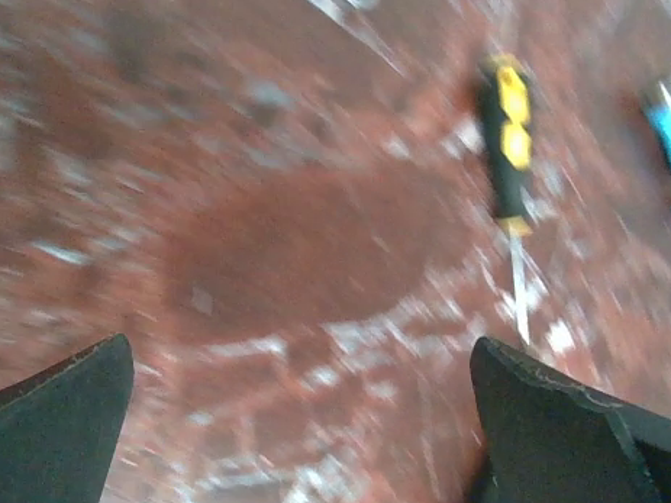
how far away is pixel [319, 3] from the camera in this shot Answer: 0.249 metres
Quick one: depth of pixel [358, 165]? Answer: 0.261 metres
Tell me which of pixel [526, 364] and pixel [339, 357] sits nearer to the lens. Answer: pixel [526, 364]
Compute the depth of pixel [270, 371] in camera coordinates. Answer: 0.235 metres
